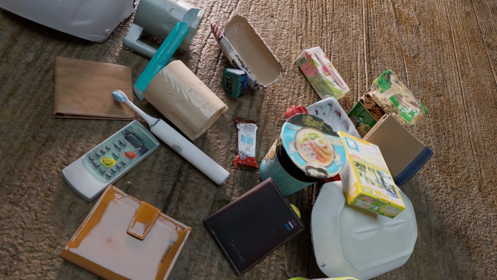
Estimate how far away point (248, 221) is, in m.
0.522
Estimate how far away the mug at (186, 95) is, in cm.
58.8
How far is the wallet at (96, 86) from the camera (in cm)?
55.4
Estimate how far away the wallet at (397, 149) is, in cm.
65.4
